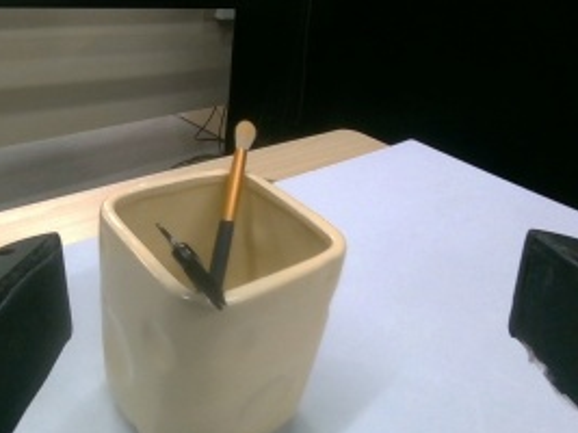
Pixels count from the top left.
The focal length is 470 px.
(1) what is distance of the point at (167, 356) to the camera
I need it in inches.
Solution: 6.4
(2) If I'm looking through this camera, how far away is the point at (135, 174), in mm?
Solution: 1787
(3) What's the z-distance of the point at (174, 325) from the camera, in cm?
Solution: 15.5
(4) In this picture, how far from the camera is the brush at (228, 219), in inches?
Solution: 8.7
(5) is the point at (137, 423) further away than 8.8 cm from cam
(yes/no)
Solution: Yes.
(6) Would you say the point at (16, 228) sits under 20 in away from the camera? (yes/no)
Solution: Yes.
